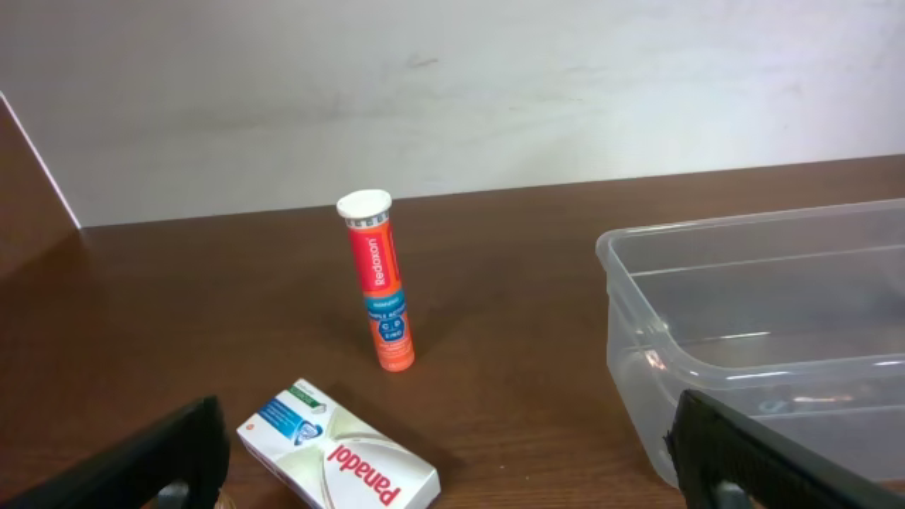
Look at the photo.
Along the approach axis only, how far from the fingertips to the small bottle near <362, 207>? Approximately 191 mm
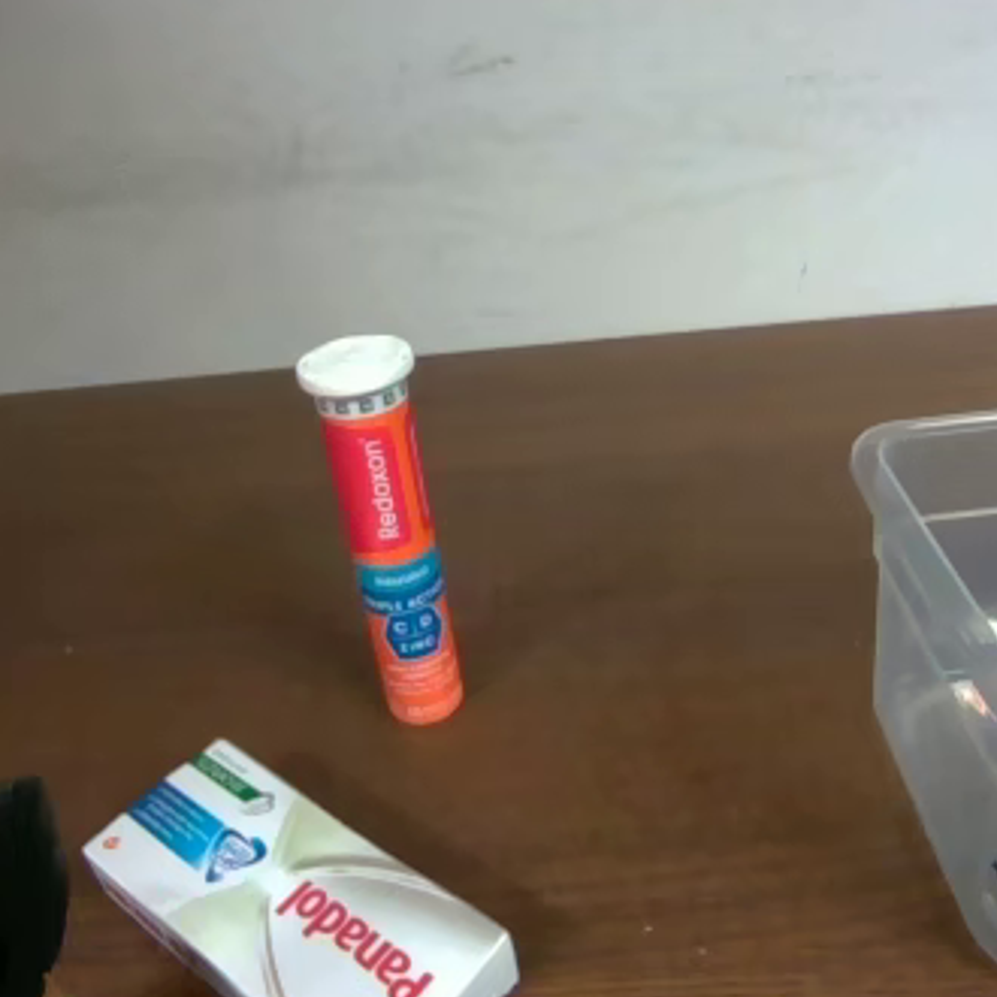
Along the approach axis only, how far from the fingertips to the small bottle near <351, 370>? Approximately 193 mm
